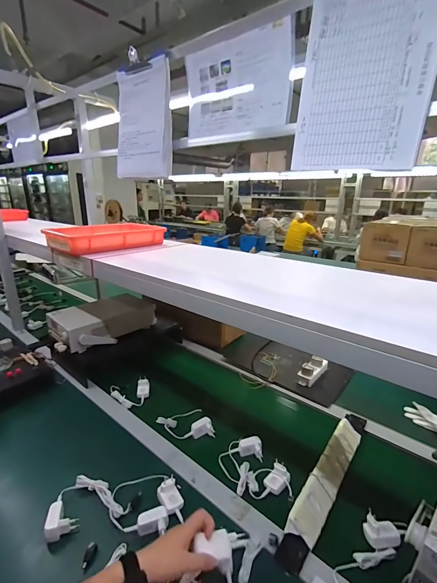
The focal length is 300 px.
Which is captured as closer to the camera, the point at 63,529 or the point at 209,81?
the point at 63,529

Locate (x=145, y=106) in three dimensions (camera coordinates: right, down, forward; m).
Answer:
(-0.206, -0.519, 0.839)

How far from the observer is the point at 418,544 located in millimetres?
426

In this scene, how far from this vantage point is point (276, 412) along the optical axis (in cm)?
128.8

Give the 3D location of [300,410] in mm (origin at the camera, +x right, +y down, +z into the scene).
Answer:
(343, 500, 1262)

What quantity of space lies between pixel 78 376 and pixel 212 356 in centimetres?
51.1

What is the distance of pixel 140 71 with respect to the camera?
0.82 metres

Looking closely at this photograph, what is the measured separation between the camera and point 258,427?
1280 millimetres

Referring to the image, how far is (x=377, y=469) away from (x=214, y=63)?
3.591 ft

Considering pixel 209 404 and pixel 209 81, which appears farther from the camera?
pixel 209 404

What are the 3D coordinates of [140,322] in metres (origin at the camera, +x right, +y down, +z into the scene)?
(-0.315, 0.124, 1.204)

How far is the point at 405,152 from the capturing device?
0.50m

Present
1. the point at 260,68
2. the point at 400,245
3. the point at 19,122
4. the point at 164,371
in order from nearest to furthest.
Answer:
the point at 260,68
the point at 164,371
the point at 19,122
the point at 400,245

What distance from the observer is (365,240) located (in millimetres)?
2183

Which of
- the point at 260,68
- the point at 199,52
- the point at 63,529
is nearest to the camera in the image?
the point at 63,529

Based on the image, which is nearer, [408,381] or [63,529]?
[63,529]

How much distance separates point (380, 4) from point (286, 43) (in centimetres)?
17.8

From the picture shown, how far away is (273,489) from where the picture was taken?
688mm

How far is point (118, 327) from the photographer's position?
44.91 inches

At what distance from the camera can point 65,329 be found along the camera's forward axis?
1020mm

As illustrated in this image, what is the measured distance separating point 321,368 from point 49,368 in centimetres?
97.9

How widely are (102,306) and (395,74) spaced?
1179 mm

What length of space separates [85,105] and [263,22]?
1.18m
